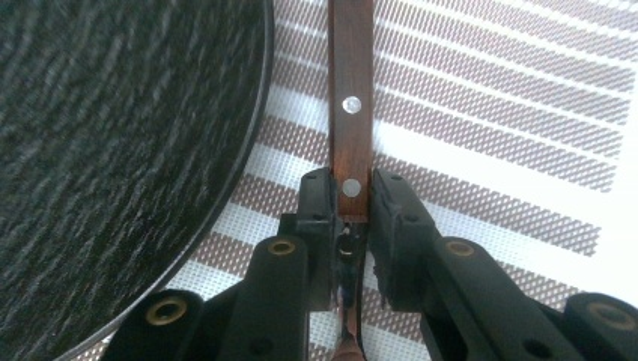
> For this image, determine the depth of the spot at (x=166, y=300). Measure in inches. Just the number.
2.4
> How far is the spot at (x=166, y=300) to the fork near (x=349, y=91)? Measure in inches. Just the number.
2.7
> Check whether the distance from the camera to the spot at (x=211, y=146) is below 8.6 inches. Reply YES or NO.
YES
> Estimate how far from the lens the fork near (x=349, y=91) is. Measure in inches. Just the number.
3.6
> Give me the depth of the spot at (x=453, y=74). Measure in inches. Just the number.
4.8
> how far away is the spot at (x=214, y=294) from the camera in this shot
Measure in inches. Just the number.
4.3
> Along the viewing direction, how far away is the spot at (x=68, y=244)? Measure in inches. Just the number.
3.8
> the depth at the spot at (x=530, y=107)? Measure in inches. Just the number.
4.7
